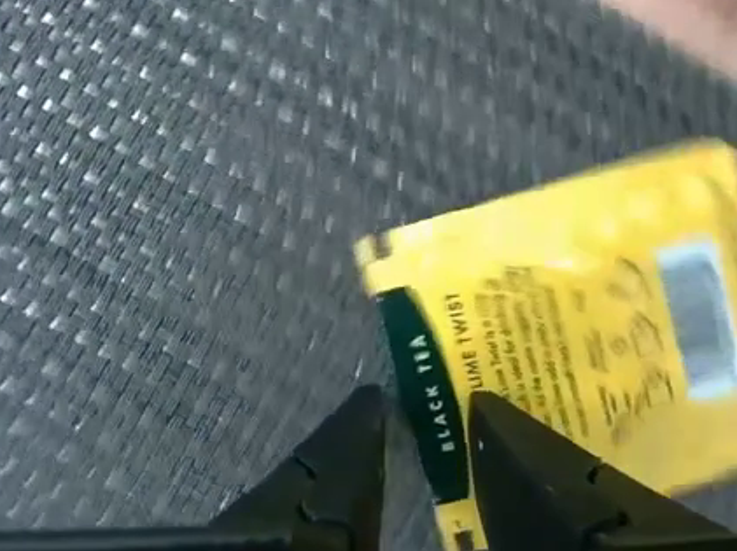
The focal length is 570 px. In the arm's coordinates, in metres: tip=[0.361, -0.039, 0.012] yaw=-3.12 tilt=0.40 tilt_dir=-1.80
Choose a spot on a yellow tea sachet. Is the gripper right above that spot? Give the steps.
Yellow tea sachet: at (587, 336)
Where the gripper would land: (433, 413)
Error right in the image ≈ 0.027 m
Error up in the image ≈ 0.015 m
Image right, in the arm's axes = (cos(yaw), sin(yaw)) = (cos(-3.12), sin(-3.12)) = (-1.000, -0.022)
Image up, in the arm's axes = (-sin(yaw), cos(yaw)) = (0.022, -1.000)
Move = error right × image right + error up × image up = 0.027 × (-1.000, -0.022) + 0.015 × (0.022, -1.000) = (-0.027, -0.016) m
New position = tip + move = (0.361, -0.039) + (-0.027, -0.016) = (0.334, -0.055) m
Length of the move = √((-0.027)² + (-0.016)²) = 0.031 m
Lined up (within 0.02 m)? 0.031 ≥ 0.02, so no
